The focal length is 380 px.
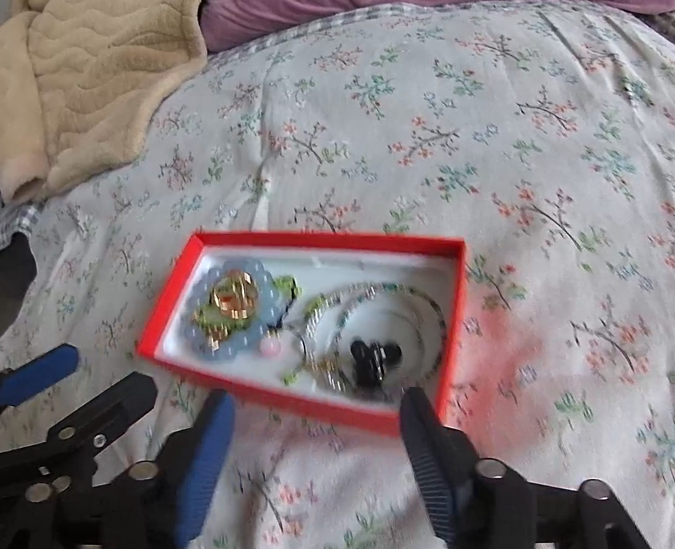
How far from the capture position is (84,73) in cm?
50.1

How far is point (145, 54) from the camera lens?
0.487 m

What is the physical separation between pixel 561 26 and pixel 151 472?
474 mm

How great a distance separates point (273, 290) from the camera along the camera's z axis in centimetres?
21.6

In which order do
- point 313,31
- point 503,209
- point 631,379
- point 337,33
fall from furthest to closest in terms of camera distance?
point 313,31, point 337,33, point 503,209, point 631,379

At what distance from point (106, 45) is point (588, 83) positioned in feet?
2.332

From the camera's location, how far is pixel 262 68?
391 mm

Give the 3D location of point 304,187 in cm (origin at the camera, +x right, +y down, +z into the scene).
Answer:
(-2.8, -7.3, 31.2)

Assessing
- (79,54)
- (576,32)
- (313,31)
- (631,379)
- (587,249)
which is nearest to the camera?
(631,379)

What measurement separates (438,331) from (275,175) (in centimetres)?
22.1

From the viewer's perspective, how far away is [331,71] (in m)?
0.344

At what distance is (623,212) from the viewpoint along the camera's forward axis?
0.204m

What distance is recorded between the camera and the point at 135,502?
58mm

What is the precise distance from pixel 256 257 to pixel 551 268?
0.186m

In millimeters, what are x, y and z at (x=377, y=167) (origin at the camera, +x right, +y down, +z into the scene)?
(33, -87, 299)

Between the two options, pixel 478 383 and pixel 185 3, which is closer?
pixel 478 383

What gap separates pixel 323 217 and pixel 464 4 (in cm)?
39.0

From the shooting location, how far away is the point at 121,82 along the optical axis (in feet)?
1.654

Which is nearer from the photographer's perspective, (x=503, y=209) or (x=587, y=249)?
(x=587, y=249)

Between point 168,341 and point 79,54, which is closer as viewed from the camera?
point 168,341

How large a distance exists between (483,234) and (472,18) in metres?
0.281

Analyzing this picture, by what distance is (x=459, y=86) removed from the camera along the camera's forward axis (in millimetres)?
297

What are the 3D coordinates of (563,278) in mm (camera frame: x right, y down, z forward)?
(137, 0, 200)
